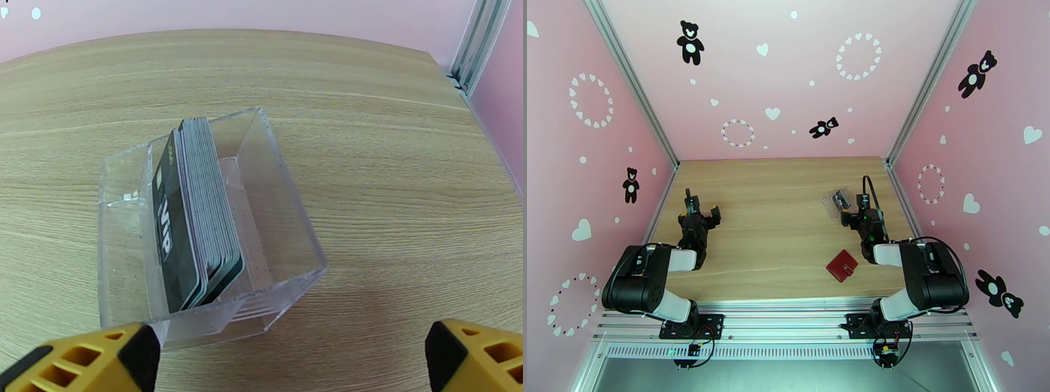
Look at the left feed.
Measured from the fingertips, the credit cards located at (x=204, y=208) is 0.07 meters away.
